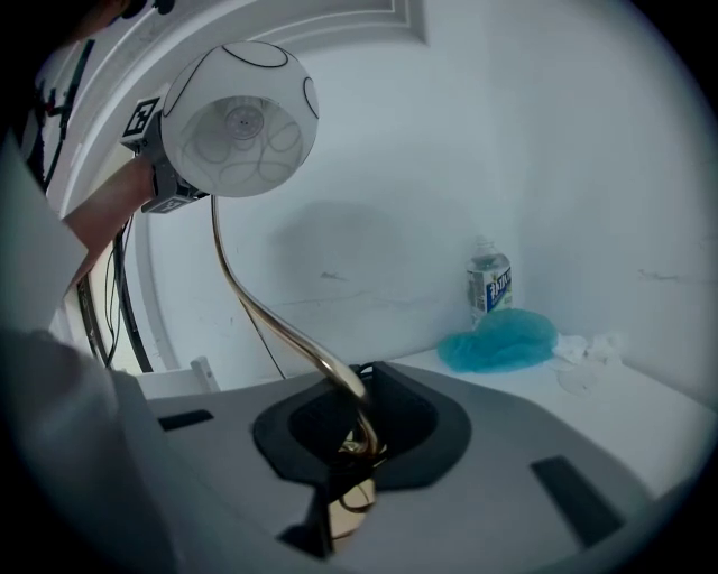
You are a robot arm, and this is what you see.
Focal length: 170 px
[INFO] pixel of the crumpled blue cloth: x=502, y=339
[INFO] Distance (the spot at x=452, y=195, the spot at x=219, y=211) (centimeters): 47.2
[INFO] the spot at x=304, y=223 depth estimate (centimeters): 28.5
